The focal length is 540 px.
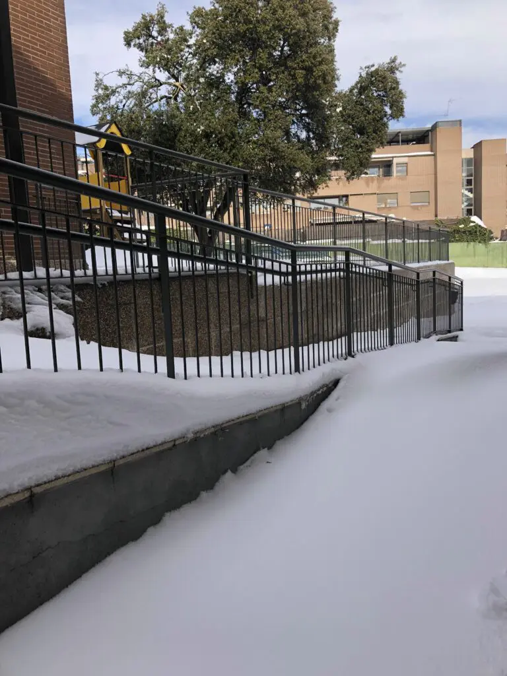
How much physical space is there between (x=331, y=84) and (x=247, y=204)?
12.0 metres

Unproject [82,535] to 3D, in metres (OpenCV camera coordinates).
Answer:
(-0.81, 0.93, 2.55)

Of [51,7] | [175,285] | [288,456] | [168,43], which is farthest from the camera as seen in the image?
[168,43]

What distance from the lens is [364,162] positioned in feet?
64.9

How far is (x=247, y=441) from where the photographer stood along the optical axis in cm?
366

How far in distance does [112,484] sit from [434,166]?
58.4m

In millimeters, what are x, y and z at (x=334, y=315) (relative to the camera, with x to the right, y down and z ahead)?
(1245, -351, 8328)

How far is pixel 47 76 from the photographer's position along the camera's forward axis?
903 centimetres

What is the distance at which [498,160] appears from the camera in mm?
59062

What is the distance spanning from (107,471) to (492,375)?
3695 mm

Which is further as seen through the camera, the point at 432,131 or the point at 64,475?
the point at 432,131

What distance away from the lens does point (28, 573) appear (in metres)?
2.32

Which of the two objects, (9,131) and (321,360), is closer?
(321,360)

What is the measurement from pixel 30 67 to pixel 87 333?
20.7 ft

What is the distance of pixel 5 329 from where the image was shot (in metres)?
4.23

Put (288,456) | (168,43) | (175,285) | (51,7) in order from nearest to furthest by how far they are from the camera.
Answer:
(288,456) → (175,285) → (51,7) → (168,43)

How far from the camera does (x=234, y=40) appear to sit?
16719 mm

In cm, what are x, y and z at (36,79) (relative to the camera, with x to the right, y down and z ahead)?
(-353, -421, 880)

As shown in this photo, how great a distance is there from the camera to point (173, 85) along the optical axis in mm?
17234

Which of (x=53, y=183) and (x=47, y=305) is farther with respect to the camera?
(x=47, y=305)

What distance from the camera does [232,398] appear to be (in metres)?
3.52

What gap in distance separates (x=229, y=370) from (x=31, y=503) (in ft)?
7.72

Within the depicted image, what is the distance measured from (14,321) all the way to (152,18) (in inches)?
704
